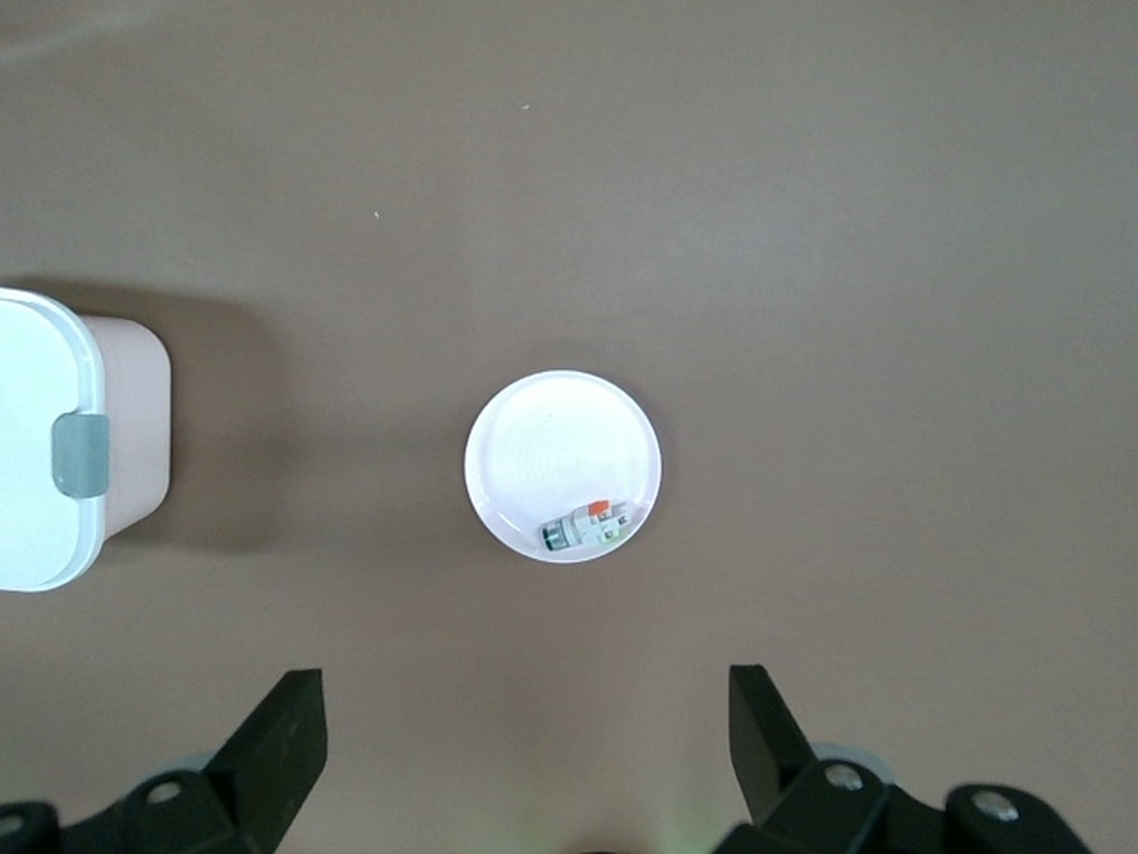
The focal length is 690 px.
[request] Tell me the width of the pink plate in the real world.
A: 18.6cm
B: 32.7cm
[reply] A
